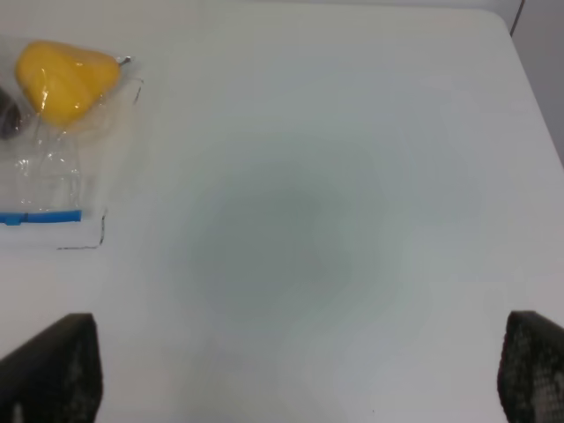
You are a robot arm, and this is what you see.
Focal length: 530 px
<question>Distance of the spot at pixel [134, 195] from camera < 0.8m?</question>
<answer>Yes</answer>
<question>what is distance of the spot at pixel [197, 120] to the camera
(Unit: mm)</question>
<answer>Approx. 529mm</answer>
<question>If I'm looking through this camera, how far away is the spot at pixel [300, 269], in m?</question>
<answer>Approx. 0.427m</answer>
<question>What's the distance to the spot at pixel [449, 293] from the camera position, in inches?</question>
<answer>Approx. 16.3in</answer>
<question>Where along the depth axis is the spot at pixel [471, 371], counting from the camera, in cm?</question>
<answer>Approx. 37.5cm</answer>
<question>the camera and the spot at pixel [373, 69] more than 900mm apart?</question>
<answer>No</answer>
